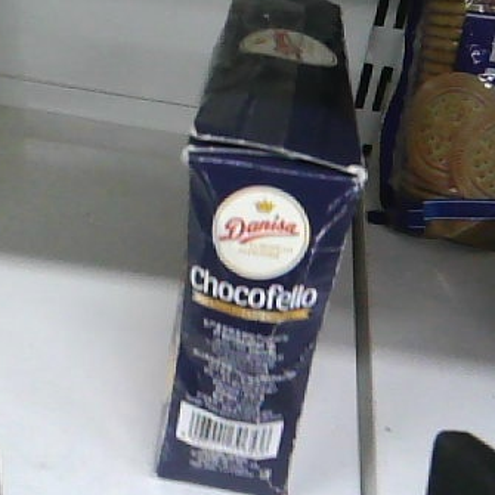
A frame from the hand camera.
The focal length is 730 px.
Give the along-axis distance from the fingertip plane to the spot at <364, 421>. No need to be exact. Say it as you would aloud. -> Fourteen centimetres
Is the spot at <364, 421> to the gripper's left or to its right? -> Right
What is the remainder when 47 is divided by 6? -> Five.
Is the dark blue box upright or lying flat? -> The dark blue box is standing upright.
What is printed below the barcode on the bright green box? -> There is no bright green box; the box with the barcode is dark blue.
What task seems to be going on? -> Picking or stocking packaged snacks on a shelf.
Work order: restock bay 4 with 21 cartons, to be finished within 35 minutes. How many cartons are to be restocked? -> The work order calls for 21 cartons.
